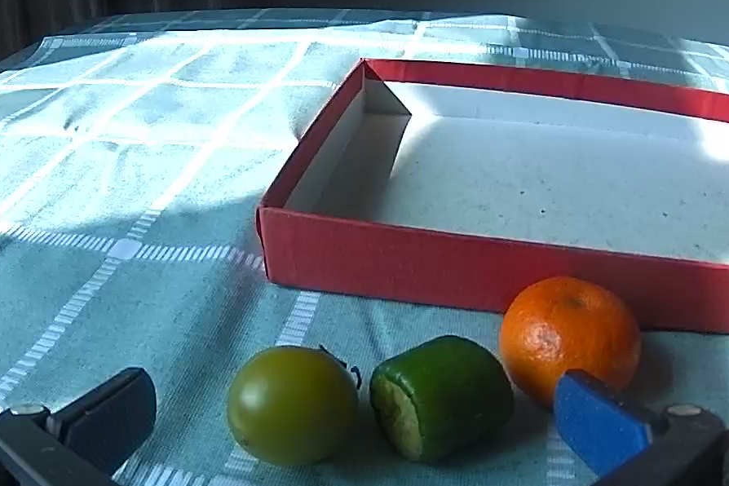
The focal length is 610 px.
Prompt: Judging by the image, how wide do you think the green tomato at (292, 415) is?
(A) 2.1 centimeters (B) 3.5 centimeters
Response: B

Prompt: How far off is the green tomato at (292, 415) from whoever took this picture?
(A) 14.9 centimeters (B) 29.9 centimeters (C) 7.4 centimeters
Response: A

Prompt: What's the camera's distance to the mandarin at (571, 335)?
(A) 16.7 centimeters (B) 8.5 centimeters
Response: A

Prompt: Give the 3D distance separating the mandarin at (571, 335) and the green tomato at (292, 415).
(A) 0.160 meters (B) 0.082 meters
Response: B

